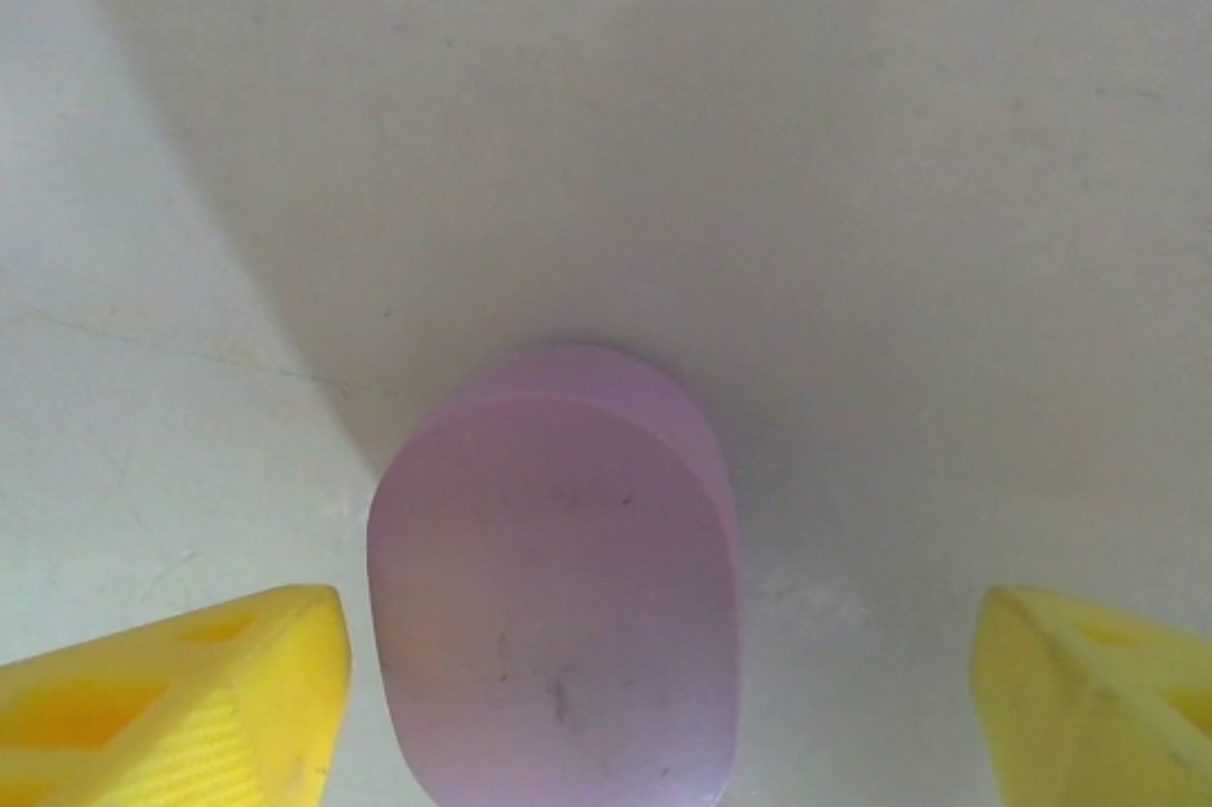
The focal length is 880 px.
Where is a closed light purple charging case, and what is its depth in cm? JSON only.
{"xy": [560, 640], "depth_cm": 9.2}
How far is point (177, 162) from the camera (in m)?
0.11
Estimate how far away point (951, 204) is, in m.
0.10
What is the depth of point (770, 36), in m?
0.10
